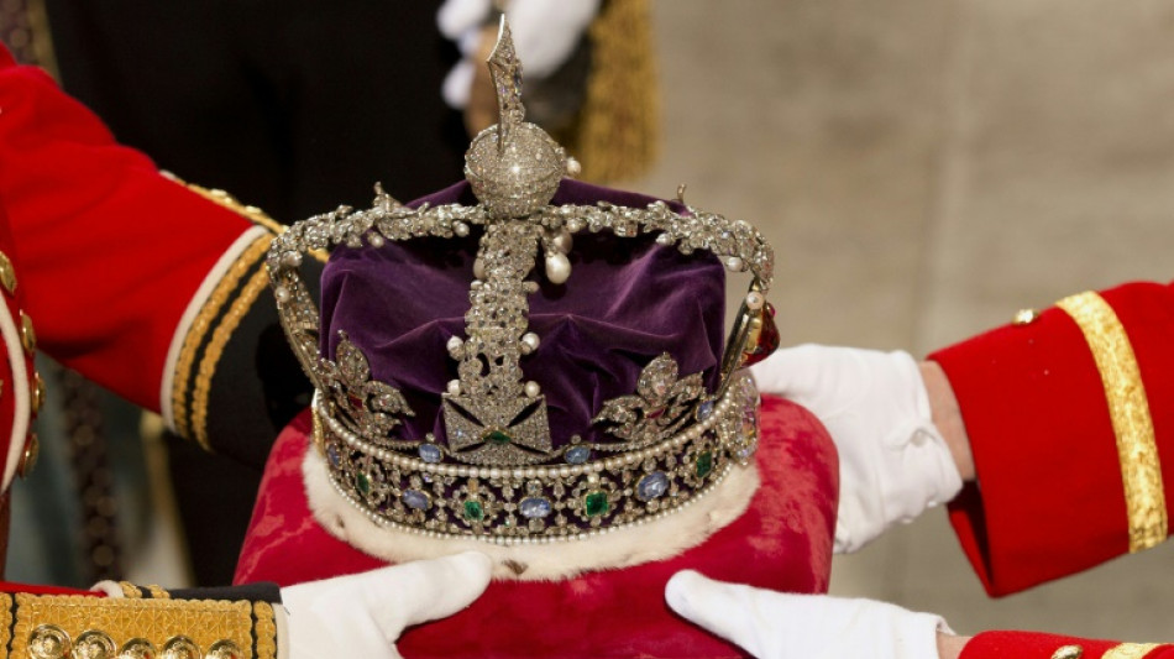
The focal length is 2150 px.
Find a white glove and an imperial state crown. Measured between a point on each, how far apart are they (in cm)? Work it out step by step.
White glove: at (803, 622), depth ≈ 106.9 cm
Imperial state crown: at (527, 355), depth ≈ 103.3 cm
Offset across the image ≈ 19.1 cm
Depth offset = 106.9 − 103.3 = 3.6 cm
Total distance = √(offset across the image² + depth offset²) = √(19.1² + 3.6²) = 19.4 cm
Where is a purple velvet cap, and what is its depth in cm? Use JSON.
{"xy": [562, 317], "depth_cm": 103.0}
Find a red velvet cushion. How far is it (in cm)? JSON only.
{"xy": [597, 596], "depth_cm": 106.1}
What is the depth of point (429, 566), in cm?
105.4
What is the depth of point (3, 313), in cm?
101.4
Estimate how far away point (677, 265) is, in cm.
108.2
